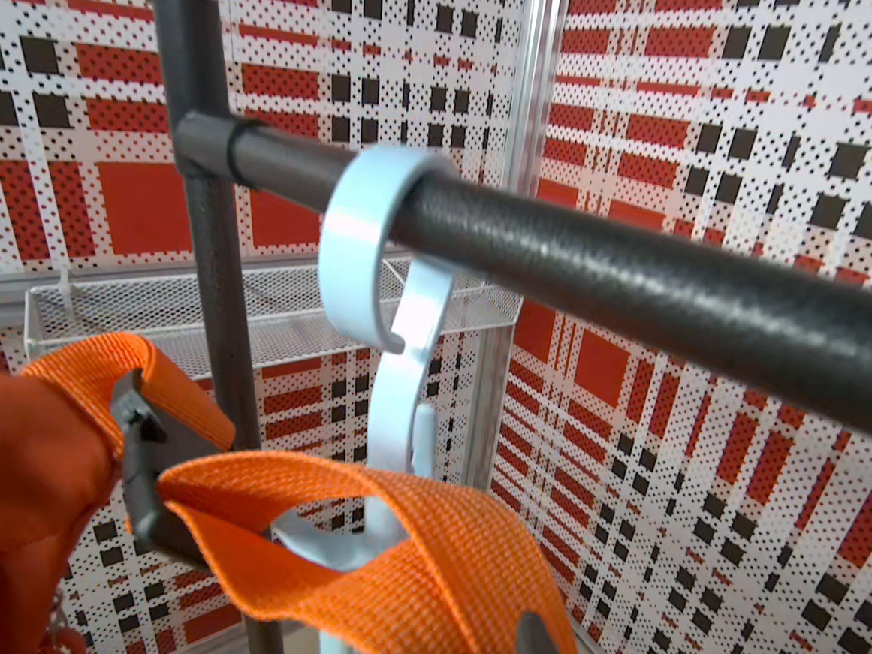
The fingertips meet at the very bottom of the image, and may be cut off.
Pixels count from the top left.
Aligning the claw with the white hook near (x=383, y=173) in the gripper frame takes 0.02 metres to the left and 0.07 metres up.
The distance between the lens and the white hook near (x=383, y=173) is 0.11 metres.
